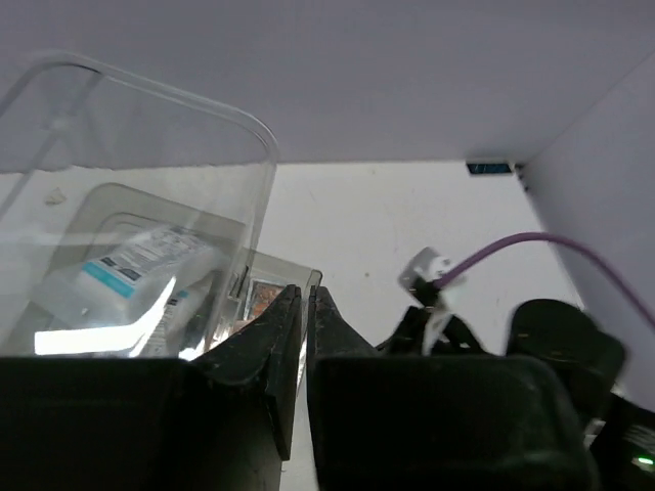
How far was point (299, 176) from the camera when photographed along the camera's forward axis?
2.260 ft

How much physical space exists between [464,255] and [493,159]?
0.255 metres

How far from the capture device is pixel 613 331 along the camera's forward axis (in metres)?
0.716

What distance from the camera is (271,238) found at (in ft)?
2.048

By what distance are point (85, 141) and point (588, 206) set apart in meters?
0.815

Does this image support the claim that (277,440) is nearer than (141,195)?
Yes

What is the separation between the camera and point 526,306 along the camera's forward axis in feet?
0.956

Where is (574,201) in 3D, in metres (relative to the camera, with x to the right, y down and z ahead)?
(0.496, -0.094, 0.774)

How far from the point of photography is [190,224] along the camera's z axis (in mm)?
431

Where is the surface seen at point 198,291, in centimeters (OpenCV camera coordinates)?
(-12.7, 4.3, 41.7)

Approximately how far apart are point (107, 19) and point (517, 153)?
2.482 feet

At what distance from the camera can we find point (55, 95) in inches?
11.28

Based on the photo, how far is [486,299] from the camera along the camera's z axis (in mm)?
673

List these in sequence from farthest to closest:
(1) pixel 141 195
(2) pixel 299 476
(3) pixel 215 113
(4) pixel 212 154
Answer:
(2) pixel 299 476 > (1) pixel 141 195 > (4) pixel 212 154 > (3) pixel 215 113

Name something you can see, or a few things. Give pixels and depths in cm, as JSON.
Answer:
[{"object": "white-and-blue packet", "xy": [134, 268], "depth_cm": 36.1}]

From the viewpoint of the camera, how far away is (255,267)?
0.597 metres

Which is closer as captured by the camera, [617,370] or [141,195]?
[617,370]

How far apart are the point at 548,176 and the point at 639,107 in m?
0.197
